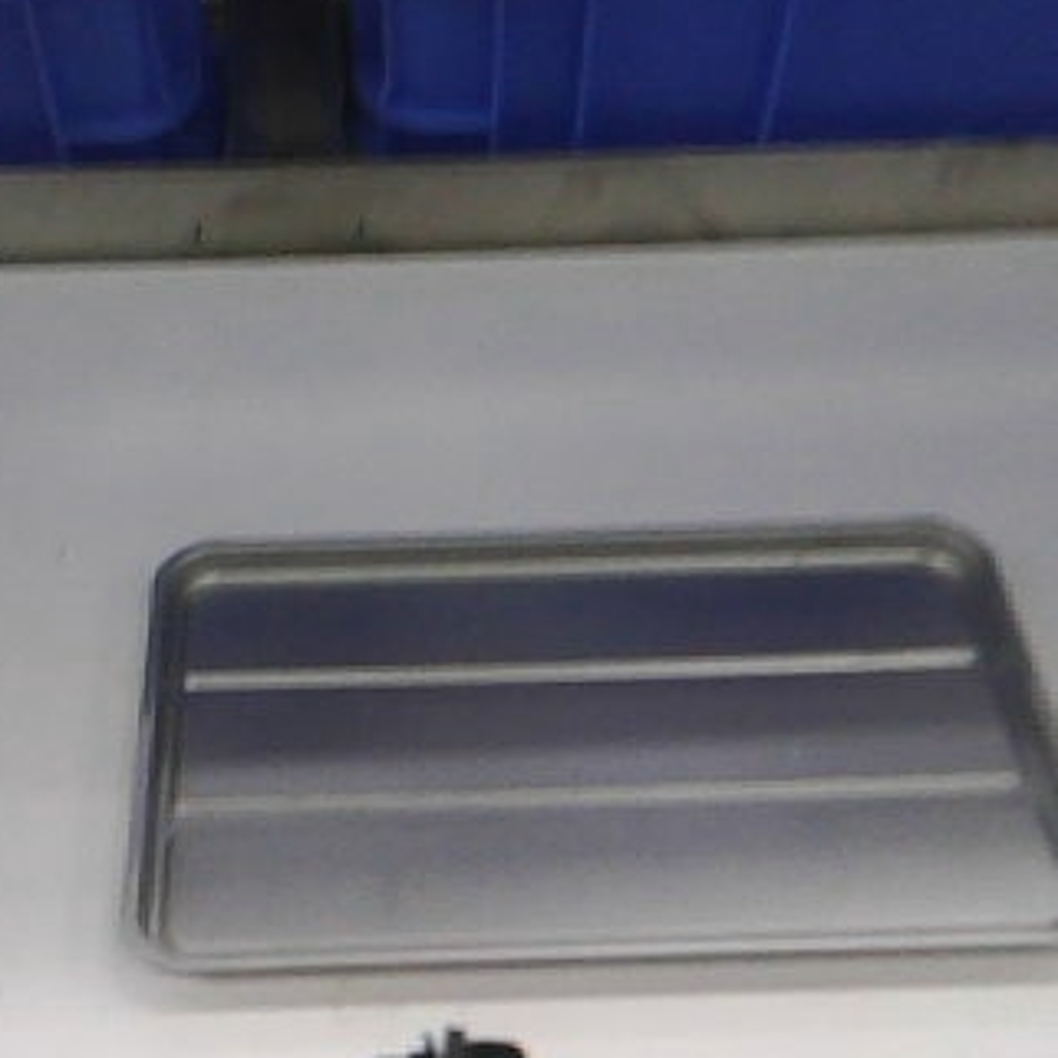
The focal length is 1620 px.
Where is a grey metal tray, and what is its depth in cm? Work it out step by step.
Position in the image: (706, 743)
Edges: (142, 760), (1051, 734)
Size in the image = sqrt((1051 - 142)^2 + (760 - 734)^2) = 909 px
True size: about 23.6 cm
Depth = focal length * true size / size in the image = 1620 * 23.6 / 909 = 42.1 cm
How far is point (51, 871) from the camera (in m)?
0.41
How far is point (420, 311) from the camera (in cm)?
55.4
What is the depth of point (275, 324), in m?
0.55
